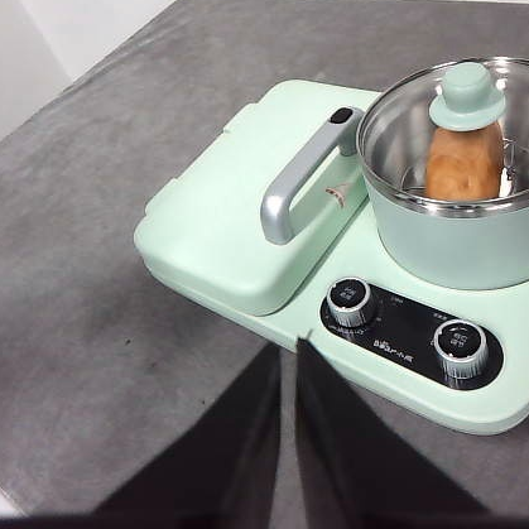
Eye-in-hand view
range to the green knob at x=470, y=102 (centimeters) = 36.7
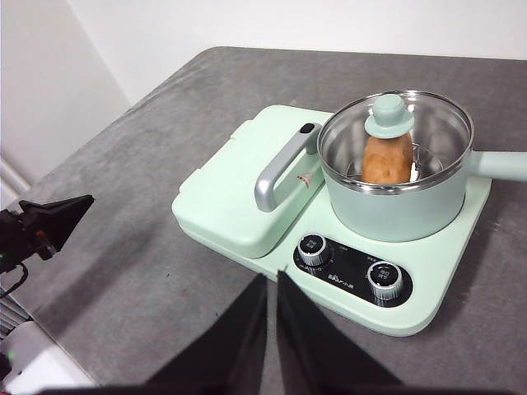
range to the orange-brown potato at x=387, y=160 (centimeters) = 38.4
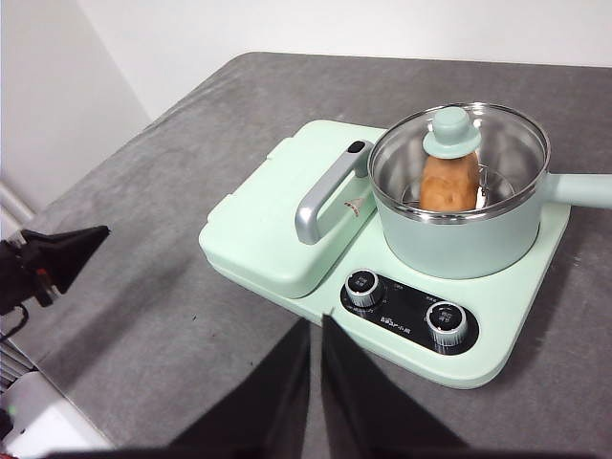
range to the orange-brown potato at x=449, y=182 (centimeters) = 38.4
